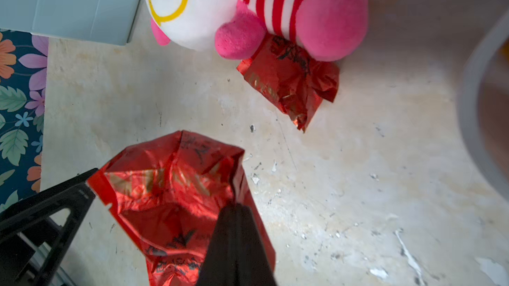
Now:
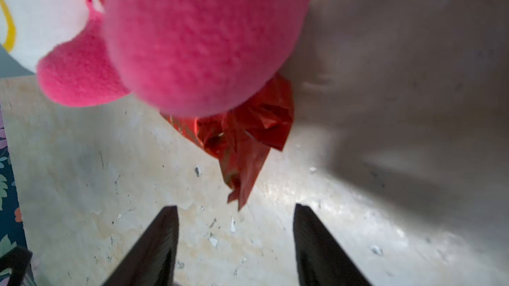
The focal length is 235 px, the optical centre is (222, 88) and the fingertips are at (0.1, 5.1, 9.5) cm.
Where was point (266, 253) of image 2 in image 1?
[297, 184]
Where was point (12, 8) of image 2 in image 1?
out of view
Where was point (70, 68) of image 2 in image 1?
[237, 35]
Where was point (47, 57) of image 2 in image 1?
[224, 27]
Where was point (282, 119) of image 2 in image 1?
[334, 86]
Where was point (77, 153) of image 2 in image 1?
[134, 113]
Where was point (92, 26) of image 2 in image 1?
[245, 17]
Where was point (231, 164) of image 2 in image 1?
[297, 111]
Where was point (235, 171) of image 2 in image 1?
[300, 115]
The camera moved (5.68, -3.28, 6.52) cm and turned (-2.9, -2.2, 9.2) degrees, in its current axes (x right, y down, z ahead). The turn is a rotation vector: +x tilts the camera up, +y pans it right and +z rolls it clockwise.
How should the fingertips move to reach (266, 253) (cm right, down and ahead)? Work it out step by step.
In image 1: (297, 184)
Lens distortion: small
With the camera's turn undone = (297, 184) rotated by (2.9, 2.2, -9.2) degrees = (319, 158)
Disparity in y = 158 - 253 = -95 px
Pixels from centre = 158 - 88 = 70 px
Depth = (focal length * move down - pixels from centre * move ahead) / disparity = (235 * (-3.28) - 70 * 6.52) / (-95) = (-770.8 - 456.4) / (-95) = -1227.2 / (-95) = 12.9 cm
Right of the camera ~ 2.4 cm
Down from the camera ~ 8.5 cm
Offset = (right, down, depth) - fingertips = (2.4, 8.5, 12.9) - (0.1, 5.1, 9.5) = (2.3, 3.4, 3.4) cm
Would closing now pinch that exact spot? no
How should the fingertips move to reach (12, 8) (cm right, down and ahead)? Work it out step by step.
In image 1: out of view, so can't triangulate
Estimated depth ~ 8.4 cm
Right of the camera ~ -7.6 cm
Down from the camera ~ -2.7 cm
Offset = (right, down, depth) - fingertips = (-7.6, -2.7, 8.4) - (0.1, 5.1, 9.5) = (-7.7, -7.8, -1.1) cm
Would closing now pinch that exact spot? no
